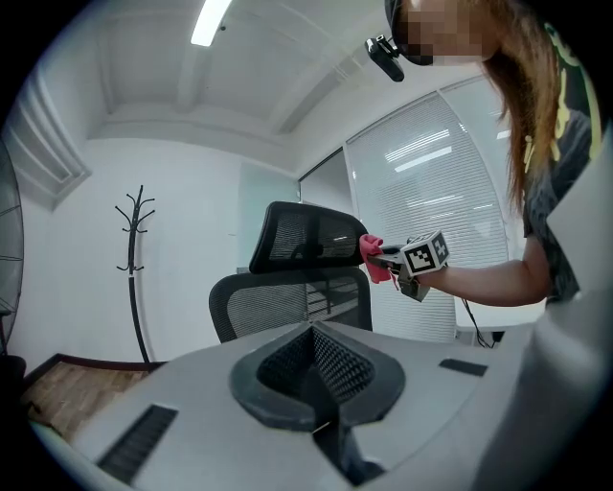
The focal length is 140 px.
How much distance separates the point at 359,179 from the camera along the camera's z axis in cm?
133.6

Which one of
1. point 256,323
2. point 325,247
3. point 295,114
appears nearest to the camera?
point 256,323

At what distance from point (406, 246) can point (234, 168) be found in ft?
6.574

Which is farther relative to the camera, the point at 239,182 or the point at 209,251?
the point at 239,182

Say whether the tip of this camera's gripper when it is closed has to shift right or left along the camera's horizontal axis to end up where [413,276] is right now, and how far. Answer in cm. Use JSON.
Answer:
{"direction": "right", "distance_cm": 22.6}

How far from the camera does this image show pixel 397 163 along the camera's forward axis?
1042 millimetres

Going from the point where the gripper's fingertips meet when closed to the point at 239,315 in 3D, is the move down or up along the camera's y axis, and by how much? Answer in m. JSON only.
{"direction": "down", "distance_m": 0.087}

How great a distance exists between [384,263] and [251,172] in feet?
6.442

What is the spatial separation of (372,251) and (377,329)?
3.869 ft

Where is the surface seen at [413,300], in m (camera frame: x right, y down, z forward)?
(0.828, 0.425, 0.951)

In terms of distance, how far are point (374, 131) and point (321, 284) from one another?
1625 millimetres

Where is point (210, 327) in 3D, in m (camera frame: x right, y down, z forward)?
(-1.034, 0.855, 1.239)

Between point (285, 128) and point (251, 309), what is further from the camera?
point (285, 128)

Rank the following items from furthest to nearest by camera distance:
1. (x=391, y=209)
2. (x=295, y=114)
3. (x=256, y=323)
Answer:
1. (x=295, y=114)
2. (x=391, y=209)
3. (x=256, y=323)

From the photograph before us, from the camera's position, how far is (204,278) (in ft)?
4.223

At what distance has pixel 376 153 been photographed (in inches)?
46.38

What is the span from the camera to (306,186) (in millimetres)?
2068

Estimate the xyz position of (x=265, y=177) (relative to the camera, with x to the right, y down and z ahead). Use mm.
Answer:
(-582, -950, 1836)

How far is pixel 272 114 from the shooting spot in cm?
192.5

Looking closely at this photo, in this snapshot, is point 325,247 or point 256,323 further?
point 325,247

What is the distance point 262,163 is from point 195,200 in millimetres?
1055

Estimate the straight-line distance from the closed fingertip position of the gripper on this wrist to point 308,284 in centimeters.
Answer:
26.9

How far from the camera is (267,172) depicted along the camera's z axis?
186.8cm

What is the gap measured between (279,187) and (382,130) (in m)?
1.452

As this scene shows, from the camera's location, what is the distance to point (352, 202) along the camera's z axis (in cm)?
138.7

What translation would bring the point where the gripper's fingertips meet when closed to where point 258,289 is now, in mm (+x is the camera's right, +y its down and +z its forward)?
(-117, 39, 188)

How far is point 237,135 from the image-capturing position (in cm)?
169.5
